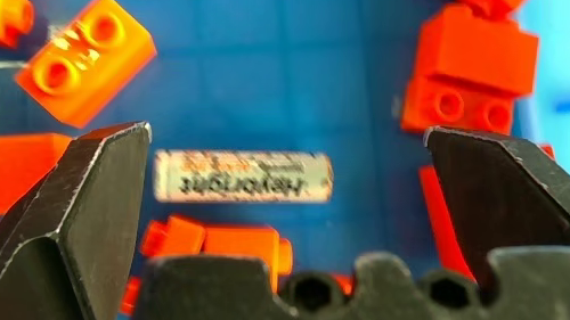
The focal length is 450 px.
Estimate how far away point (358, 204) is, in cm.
13.4
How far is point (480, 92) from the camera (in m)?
0.131
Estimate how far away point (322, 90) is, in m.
0.137
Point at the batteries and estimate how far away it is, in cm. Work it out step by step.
Pixel: (243, 177)
Edges: (154, 176), (333, 177)
Size in pixels = sqrt((333 - 154)^2 + (177 - 176)^2) = 179 px
Actual size: about 4.8 cm
Distance from the camera = focal length * actual size / size in pixels = 450 * 4.8 / 179 = 12.1 cm
